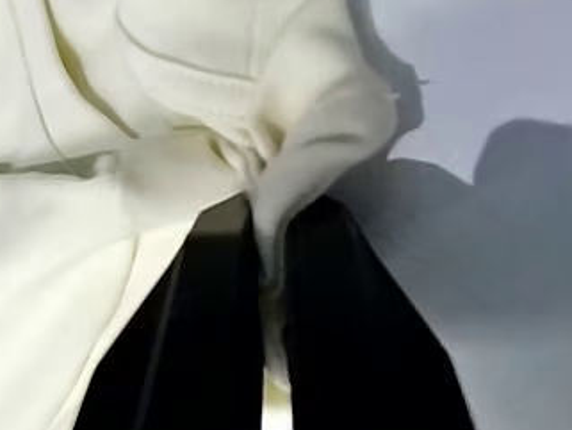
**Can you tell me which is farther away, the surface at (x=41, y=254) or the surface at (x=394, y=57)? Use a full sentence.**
Measured from the camera, the farther of the surface at (x=41, y=254) and the surface at (x=394, y=57) is the surface at (x=41, y=254).

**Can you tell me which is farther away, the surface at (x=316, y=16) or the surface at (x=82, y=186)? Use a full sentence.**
Measured from the camera, the farther of the surface at (x=316, y=16) and the surface at (x=82, y=186) is the surface at (x=82, y=186).

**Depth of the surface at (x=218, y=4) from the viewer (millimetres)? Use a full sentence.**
The distance from the camera to the surface at (x=218, y=4) is 102 millimetres.

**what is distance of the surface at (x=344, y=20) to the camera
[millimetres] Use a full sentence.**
The surface at (x=344, y=20) sits 93 millimetres from the camera.

